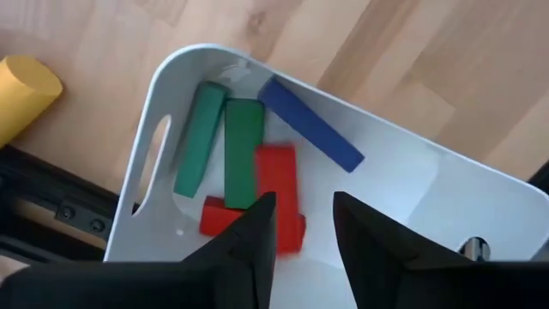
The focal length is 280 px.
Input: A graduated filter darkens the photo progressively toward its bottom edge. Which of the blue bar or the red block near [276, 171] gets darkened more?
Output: the red block
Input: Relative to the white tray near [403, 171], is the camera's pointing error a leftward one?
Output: yes
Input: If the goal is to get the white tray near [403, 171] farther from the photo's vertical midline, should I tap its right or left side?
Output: left
